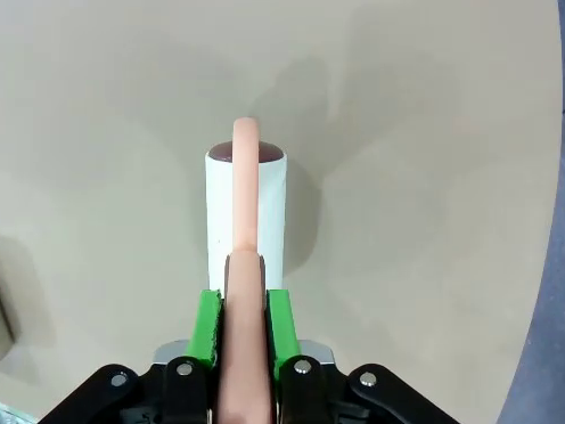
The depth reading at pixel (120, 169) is 29.6 centimetres.
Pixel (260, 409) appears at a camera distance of 10.4 centimetres.
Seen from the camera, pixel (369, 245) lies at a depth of 27.8 centimetres.
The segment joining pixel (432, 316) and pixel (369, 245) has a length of 7.4 centimetres.
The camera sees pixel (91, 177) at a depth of 30.3 centimetres.
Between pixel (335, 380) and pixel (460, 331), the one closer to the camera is pixel (335, 380).
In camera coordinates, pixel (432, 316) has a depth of 28.5 centimetres.
